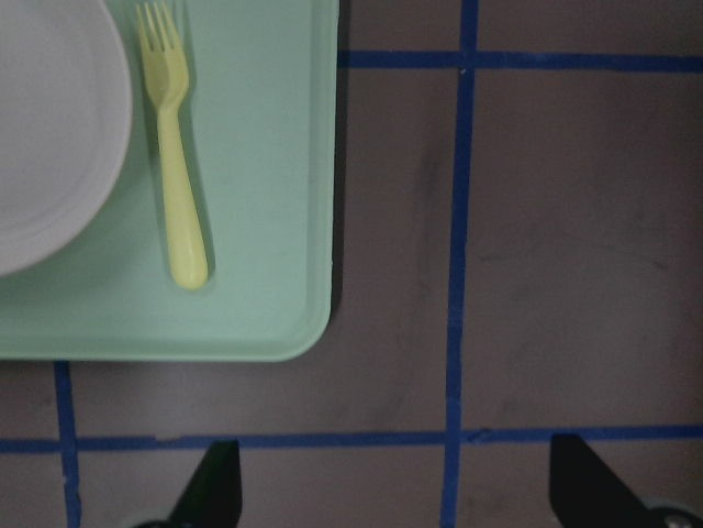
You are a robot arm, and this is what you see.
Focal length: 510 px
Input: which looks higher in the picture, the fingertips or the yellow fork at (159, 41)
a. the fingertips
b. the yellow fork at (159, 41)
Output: b
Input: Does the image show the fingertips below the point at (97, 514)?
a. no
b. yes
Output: a
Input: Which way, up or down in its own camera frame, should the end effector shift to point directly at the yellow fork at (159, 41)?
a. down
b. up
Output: b
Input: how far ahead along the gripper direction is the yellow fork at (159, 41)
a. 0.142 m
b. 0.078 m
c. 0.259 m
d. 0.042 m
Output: a
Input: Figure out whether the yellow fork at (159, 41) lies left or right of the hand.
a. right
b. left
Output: b
